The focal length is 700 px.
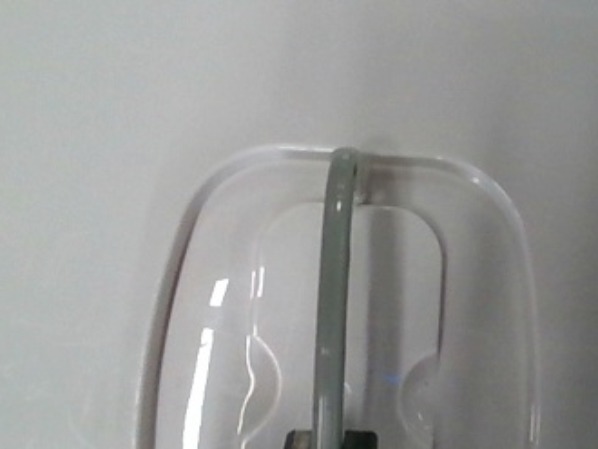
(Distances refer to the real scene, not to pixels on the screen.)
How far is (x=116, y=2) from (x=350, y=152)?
8.4 centimetres

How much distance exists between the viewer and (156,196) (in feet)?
0.631

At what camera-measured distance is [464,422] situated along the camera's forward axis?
171 millimetres

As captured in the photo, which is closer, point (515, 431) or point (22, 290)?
point (515, 431)

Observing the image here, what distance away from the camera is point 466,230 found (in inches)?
7.13

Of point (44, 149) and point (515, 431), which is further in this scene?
point (44, 149)

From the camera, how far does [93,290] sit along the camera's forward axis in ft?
0.615

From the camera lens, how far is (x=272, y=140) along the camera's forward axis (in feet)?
0.631

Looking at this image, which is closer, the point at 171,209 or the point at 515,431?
the point at 515,431

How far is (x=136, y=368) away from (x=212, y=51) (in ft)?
0.289

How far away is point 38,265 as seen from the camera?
19.0 centimetres

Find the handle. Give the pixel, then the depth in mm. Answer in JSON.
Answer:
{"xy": [327, 310], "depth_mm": 154}

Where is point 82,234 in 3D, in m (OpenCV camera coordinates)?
(-0.056, 0.003, 0.191)

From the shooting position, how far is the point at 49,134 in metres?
0.198

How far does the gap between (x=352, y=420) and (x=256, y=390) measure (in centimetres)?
2.6

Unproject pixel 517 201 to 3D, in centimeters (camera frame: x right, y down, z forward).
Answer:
(5.7, -0.6, 17.9)

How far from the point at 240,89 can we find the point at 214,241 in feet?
0.140

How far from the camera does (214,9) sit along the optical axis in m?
0.202
